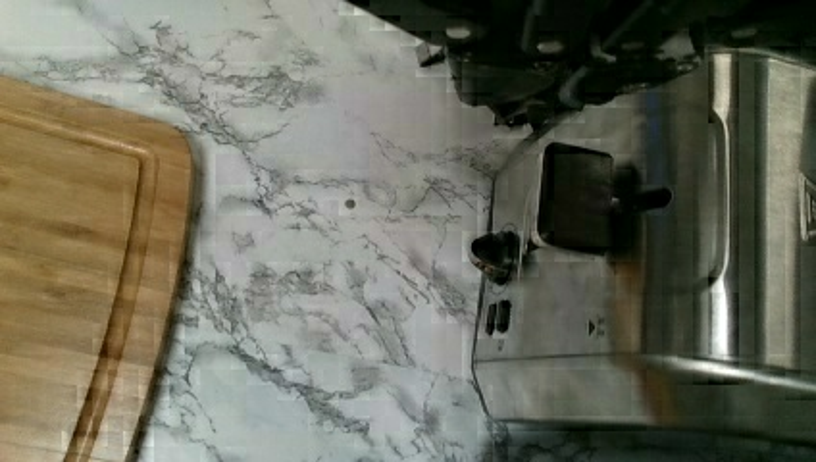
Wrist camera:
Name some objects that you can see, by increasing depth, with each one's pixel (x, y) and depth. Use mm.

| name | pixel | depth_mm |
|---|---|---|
| stainless steel toaster | [647, 258] | 204 |
| wooden cutting board | [95, 199] | 301 |

